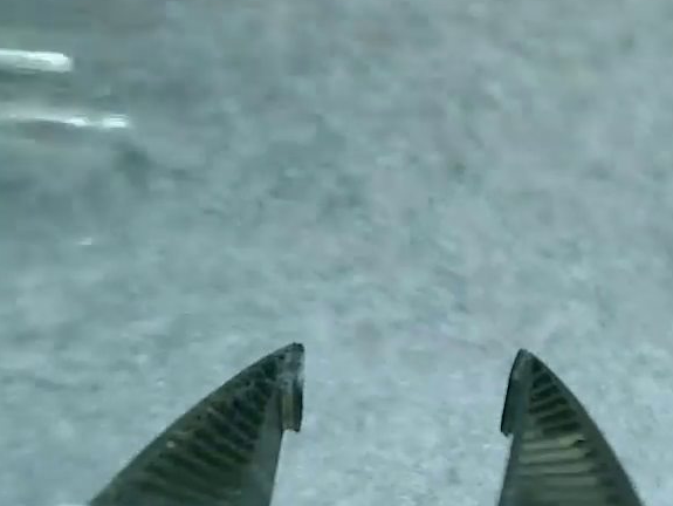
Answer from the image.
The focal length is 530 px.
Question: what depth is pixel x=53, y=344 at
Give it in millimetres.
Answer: 194mm, roughly.

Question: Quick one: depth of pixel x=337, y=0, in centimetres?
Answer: Roughly 17.6cm from the viewpoint.

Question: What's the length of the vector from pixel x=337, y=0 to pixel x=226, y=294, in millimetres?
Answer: Close to 107mm.

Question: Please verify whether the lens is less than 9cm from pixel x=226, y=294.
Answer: no

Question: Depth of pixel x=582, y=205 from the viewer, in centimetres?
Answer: 19.0cm, roughly.

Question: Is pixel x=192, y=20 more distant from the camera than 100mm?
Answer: yes

